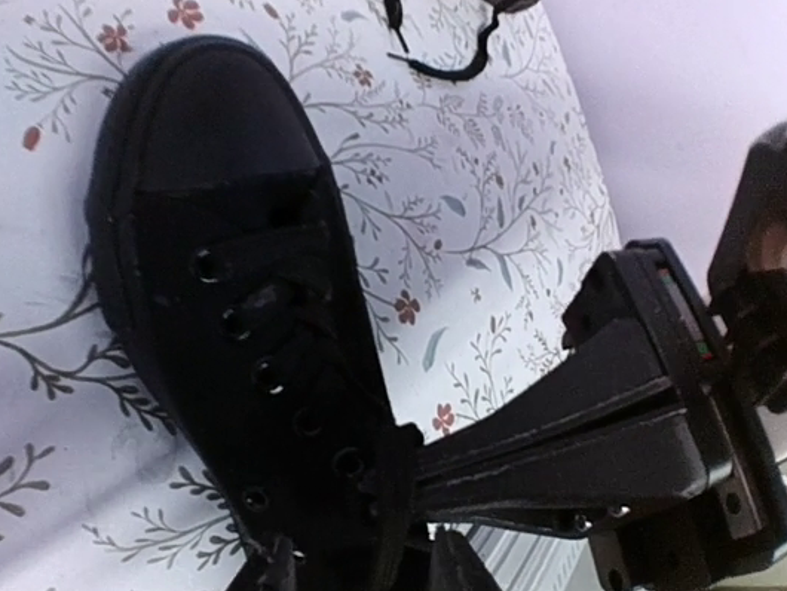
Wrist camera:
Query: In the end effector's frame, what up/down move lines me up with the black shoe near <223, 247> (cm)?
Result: up 4.5 centimeters
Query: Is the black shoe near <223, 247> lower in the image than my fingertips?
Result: no
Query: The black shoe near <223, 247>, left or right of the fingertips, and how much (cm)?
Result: left 3.5 centimeters
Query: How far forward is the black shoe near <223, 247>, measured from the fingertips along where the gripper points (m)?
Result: 0.053 meters
